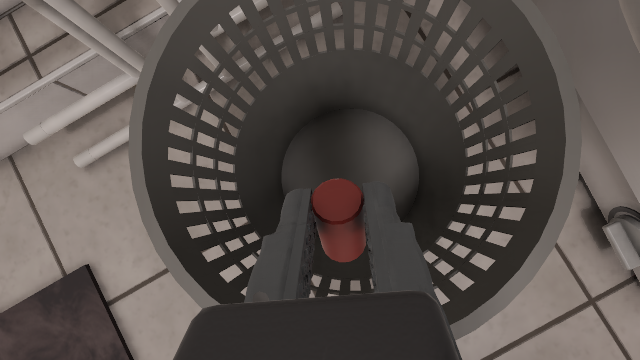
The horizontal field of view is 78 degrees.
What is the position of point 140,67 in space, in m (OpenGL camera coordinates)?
(-0.201, 0.126, -0.440)

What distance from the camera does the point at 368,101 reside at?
1.670 ft

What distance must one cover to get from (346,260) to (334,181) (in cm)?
4.2

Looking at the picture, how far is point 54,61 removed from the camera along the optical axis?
1.571 ft

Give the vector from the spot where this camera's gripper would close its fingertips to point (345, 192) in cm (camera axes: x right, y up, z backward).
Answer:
(0.2, 0.5, 1.4)

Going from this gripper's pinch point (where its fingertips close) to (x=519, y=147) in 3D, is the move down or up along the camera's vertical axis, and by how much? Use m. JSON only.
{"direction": "up", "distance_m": 0.034}

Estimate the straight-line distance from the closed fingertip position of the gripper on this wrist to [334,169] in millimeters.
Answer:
368

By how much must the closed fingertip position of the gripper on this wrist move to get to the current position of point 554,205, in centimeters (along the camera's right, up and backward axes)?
(13.1, -0.5, -6.5)

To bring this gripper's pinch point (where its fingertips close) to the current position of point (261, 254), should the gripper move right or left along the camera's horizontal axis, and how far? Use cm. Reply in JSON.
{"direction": "left", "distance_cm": 2.6}

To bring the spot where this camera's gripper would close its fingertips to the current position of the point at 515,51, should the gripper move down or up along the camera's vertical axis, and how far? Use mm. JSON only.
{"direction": "up", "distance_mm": 97}

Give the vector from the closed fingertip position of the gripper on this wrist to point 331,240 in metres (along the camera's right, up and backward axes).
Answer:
(-0.003, -0.015, 0.006)

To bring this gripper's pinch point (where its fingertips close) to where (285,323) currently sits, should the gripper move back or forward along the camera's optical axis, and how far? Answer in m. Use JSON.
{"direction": "back", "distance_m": 0.123}

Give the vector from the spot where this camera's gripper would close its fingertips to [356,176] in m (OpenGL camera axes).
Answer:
(0.041, 0.015, -0.364)

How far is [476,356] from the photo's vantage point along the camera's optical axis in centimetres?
50.2

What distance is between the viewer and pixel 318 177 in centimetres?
53.6

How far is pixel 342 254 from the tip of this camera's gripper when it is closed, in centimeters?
2.4

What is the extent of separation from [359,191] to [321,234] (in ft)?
0.085

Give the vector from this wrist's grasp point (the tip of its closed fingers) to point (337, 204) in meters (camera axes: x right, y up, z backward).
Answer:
(-0.001, 0.000, 0.016)

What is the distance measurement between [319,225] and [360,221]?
0.054ft

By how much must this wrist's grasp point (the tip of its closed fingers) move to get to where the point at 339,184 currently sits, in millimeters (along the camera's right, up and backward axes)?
(0, 8, 11)
